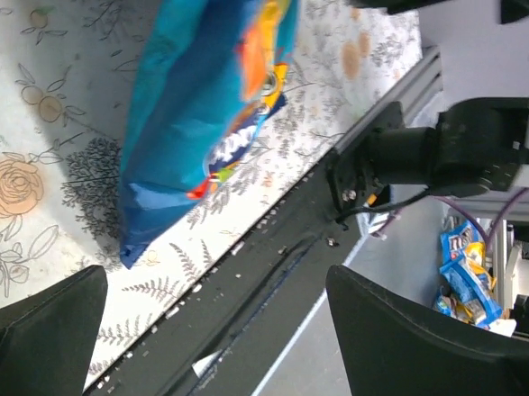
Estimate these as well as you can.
[request] What's the straight-line gap from fingertip to the blue candy bag @ x=214, y=60? Answer in mm. No need to be exact. Reply in plain English.
[reply] Measured from the fingertips, the blue candy bag @ x=214, y=60 is 75 millimeters away.
